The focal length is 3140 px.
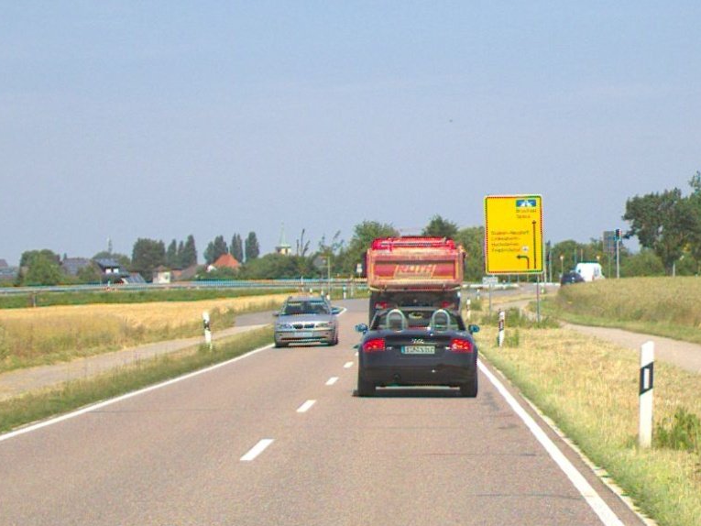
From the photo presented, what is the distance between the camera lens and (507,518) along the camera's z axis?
2083cm

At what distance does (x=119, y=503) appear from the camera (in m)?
22.1

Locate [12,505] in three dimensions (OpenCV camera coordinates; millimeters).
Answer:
(-2369, 1686, 22067)

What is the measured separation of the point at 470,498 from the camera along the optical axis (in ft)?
75.4

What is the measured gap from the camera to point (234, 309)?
258 ft

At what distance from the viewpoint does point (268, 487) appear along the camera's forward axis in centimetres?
2420

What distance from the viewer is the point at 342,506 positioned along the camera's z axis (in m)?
21.9

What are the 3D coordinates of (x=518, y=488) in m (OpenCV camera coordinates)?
(1.29, 1.73, 24.11)

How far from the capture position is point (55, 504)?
2207cm

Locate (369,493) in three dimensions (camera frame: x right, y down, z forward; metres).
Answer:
(0.15, 1.71, 23.42)

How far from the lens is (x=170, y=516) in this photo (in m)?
21.0

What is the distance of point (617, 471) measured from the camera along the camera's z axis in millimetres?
26194
